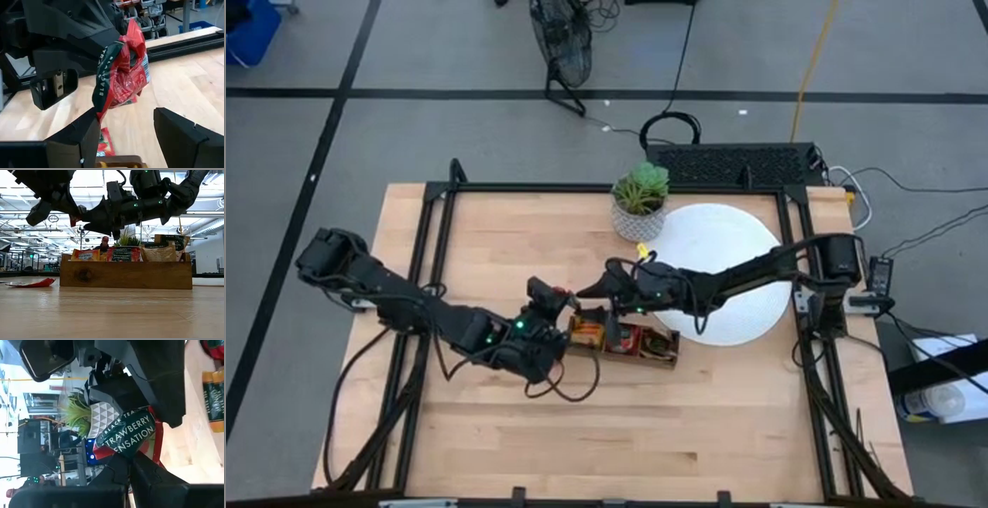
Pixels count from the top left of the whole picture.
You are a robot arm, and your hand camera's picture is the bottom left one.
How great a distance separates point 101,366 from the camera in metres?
0.152

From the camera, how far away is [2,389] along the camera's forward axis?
3207 mm

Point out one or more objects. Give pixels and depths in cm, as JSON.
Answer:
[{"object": "red sachet", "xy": [126, 450], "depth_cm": 8.8}]

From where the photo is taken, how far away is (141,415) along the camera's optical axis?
94mm

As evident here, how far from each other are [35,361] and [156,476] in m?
0.123

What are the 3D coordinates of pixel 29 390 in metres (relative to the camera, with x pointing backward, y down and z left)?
(-3.346, -0.743, 1.833)

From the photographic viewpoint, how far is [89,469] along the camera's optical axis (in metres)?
2.813

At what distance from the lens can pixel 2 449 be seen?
9.319 ft

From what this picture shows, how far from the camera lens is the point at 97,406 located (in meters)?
0.348

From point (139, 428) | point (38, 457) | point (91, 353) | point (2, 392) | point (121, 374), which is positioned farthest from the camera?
point (2, 392)

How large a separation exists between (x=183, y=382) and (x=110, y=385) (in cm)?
7.3

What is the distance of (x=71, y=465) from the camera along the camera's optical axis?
2.672 metres

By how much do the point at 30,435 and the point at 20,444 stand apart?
0.205m

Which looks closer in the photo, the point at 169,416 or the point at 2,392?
the point at 169,416

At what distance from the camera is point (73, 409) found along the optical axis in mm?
351

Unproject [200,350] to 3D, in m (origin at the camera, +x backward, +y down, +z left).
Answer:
(-0.234, -0.114, -0.138)

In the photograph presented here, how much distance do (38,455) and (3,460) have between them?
0.752m

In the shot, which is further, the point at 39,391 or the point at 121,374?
the point at 39,391
